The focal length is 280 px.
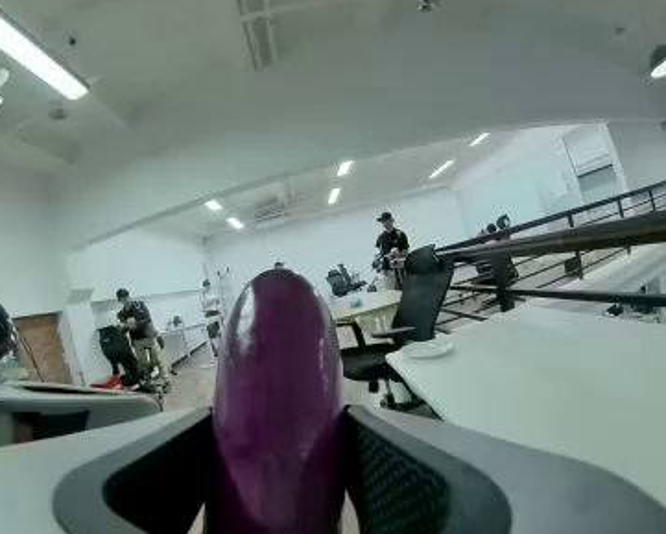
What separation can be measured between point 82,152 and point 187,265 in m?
3.32

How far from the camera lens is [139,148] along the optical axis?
2.47 metres

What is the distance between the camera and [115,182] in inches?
96.09

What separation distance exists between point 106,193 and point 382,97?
3267 millimetres

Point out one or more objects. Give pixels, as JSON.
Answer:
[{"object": "purple eggplant", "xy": [273, 435]}]

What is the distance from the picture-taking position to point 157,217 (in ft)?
8.55

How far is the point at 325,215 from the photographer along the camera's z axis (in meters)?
5.51

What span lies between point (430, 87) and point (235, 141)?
2276mm

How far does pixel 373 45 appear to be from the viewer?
270.6 cm

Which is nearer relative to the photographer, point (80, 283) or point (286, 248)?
point (80, 283)

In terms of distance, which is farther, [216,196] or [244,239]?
[244,239]

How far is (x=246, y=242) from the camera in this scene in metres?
5.32

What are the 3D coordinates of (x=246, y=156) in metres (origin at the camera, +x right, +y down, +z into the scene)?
(-0.863, -1.149, 2.643)

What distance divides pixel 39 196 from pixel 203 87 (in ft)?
7.70

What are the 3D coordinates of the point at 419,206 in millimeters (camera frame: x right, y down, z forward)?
(1856, -1285, 5848)

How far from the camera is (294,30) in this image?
2435mm

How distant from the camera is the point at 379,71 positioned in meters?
2.76

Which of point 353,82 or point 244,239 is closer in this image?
point 353,82
